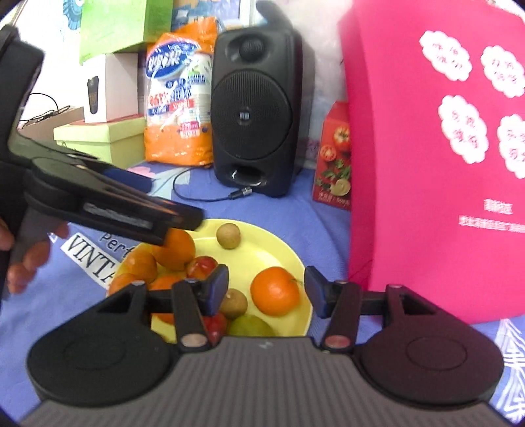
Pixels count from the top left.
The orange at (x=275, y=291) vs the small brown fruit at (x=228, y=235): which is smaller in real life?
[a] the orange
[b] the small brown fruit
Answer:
b
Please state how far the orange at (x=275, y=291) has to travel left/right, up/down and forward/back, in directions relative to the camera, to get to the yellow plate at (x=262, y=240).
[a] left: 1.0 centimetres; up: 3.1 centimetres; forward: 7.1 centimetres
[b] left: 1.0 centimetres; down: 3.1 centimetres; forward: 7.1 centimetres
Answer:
a
